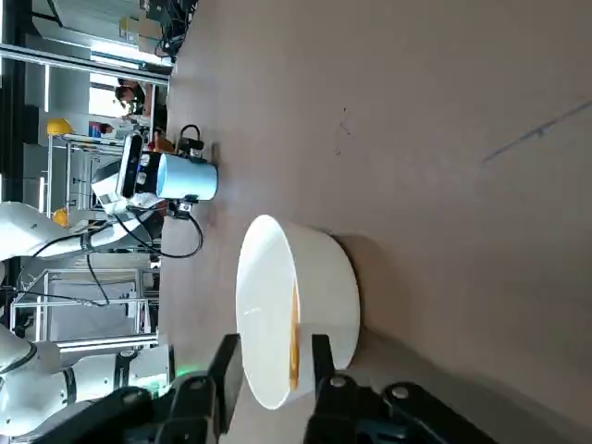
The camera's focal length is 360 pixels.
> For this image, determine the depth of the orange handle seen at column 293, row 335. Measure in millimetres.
193 millimetres
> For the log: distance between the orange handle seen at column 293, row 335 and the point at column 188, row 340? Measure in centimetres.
67.4 centimetres
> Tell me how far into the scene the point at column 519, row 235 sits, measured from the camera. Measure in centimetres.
12.7 centimetres
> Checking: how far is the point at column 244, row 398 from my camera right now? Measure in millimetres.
406 millimetres
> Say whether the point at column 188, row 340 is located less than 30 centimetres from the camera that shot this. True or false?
false
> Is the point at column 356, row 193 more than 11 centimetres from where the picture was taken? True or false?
true
